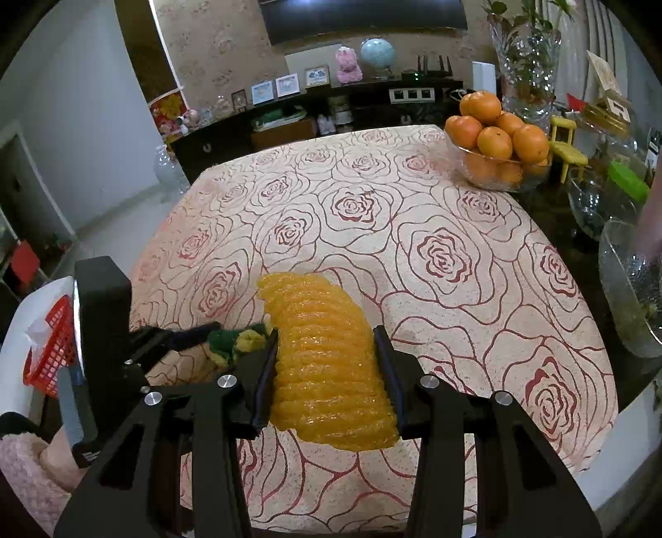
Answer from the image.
the point at (197, 169) camera distance (inches) ... 53
the point at (180, 109) observed depth (inches) ... 54
range to the point at (438, 354) (inches) ... 7
z offset the point at (458, 252) from the point at (265, 471) (inches) ... 4
camera-to-point at (318, 380) distance (inches) ... 3
